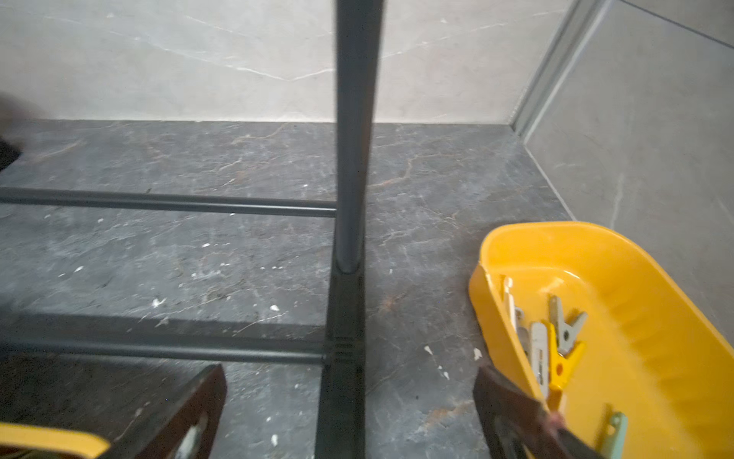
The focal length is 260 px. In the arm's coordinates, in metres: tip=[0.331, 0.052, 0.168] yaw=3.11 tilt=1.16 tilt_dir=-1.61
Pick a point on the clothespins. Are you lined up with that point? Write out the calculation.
Clothespins: at (555, 345)
Going straight down, the gripper lands at: (350, 418)
Gap right in the image ~ 0.191 m
Gap up in the image ~ 0.056 m
Image right, in the arm's axes = (cos(yaw), sin(yaw)) = (cos(3.11), sin(3.11)) = (-1.000, 0.032)
Image up, in the arm's axes = (-sin(yaw), cos(yaw)) = (-0.032, -1.000)
Move = gap right * image right + gap up * image up = 0.191 * (-1.000, 0.032) + 0.056 * (-0.032, -1.000) = (-0.193, -0.050) m
New position = tip + move = (0.331, 0.052) + (-0.193, -0.050) = (0.138, 0.002) m
Distance to move = sqrt((-0.193)**2 + (-0.050)**2) = 0.199 m
Lined up (within 0.02 m)? 0.199 >= 0.02, so no
